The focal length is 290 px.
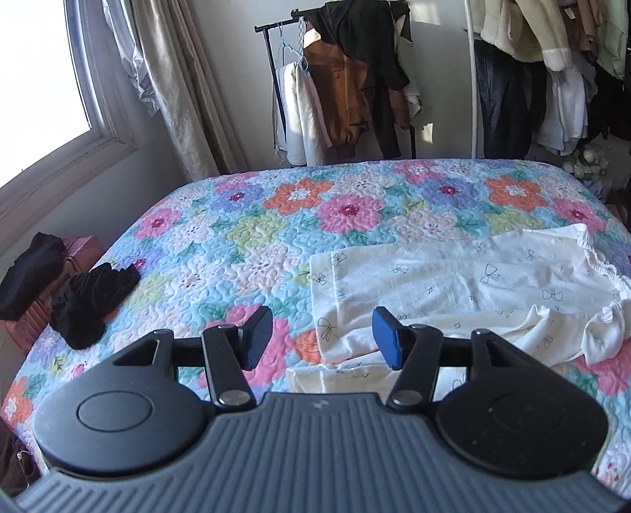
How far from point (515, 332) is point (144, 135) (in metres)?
1.62

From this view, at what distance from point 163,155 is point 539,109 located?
178.6 centimetres

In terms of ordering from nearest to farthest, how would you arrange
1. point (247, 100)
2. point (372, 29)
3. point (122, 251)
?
1. point (122, 251)
2. point (372, 29)
3. point (247, 100)

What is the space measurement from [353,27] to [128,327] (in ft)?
3.70

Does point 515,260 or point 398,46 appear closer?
point 515,260

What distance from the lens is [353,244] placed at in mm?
574

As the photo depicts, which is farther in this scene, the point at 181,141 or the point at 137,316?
the point at 181,141

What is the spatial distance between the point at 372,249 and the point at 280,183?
44.6cm

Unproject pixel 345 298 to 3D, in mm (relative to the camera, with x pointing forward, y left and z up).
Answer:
(452, -41, -83)

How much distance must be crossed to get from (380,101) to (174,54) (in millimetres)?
940

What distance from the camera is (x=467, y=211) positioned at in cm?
60.6

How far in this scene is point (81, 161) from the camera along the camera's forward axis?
35.79 inches

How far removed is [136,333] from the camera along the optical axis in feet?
1.53

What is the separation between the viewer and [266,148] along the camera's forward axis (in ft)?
5.04

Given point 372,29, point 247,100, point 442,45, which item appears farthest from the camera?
point 247,100

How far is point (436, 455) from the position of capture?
41mm

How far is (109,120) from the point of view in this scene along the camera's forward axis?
1.02 meters

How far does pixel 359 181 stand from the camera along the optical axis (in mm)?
793

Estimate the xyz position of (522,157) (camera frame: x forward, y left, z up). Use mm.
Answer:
(1017, -884, 377)

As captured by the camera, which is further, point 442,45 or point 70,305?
point 442,45

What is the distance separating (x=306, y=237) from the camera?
2.036 feet

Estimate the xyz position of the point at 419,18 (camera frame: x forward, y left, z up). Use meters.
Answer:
(1.009, -0.468, 1.046)

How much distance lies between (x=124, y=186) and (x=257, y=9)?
1075 millimetres
